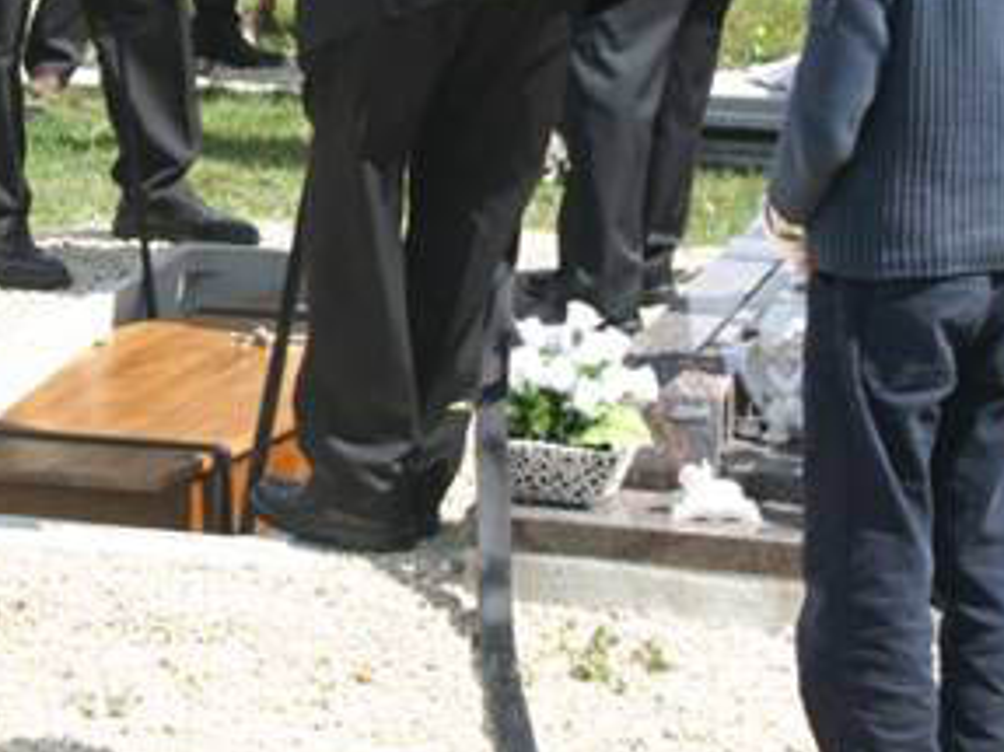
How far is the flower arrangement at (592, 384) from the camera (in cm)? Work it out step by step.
Endpoints: (507, 375), (656, 376)
Real span ≈ 26.2 cm
Apparent span = √((656 − 507)² + (376 − 375)²) = 149 px
Focal length ≈ 3290 px
Distance from the camera = focal length × real span / apparent span = 3290 × 26.2 / 149 = 578.5 cm
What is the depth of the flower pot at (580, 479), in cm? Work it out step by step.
Endpoints: (507, 452), (634, 462)
Real span ≈ 22.1 cm
Apparent span = √((634 − 507)² + (462 − 452)²) = 127 px
Distance from the camera = focal length × real span / apparent span = 3290 × 22.1 / 127 = 572.5 cm
